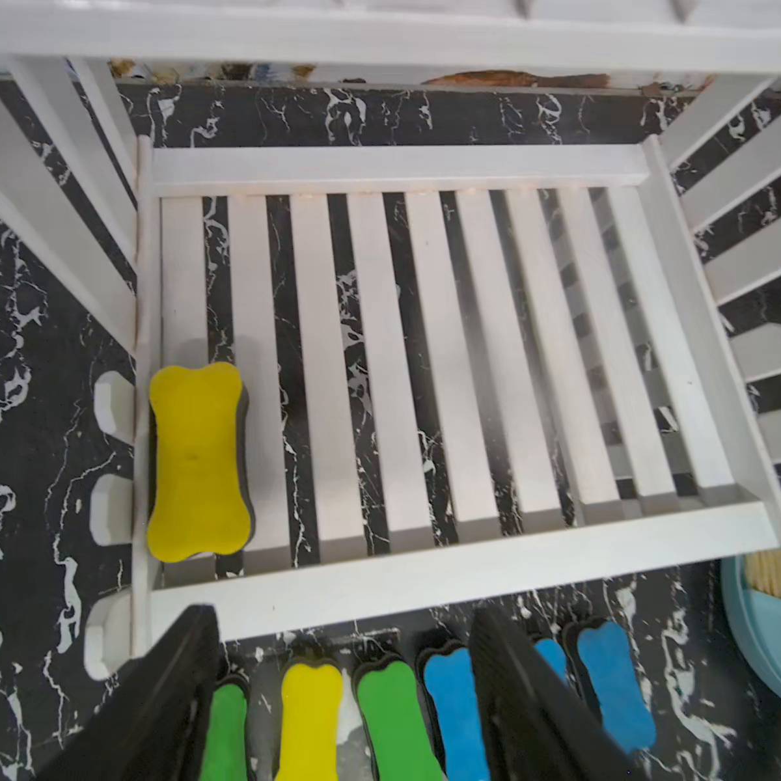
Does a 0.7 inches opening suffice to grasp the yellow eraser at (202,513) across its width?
Nope.
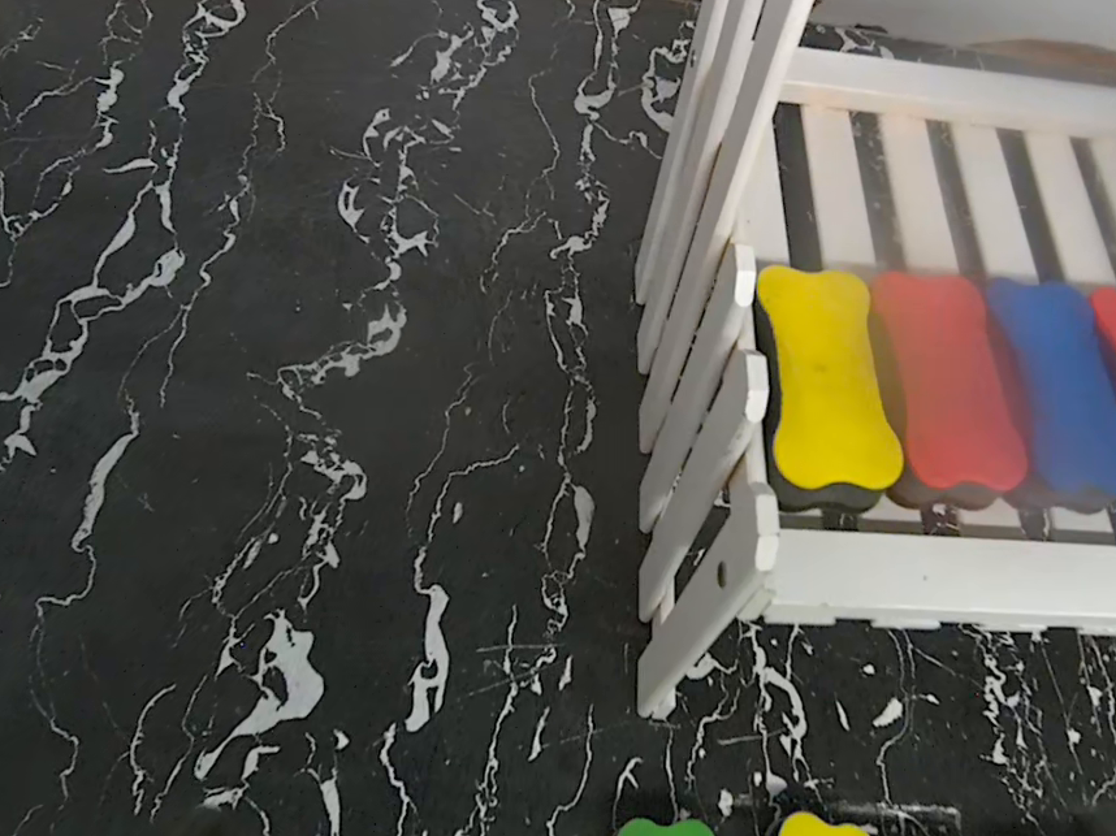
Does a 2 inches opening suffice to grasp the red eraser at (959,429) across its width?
Yep.
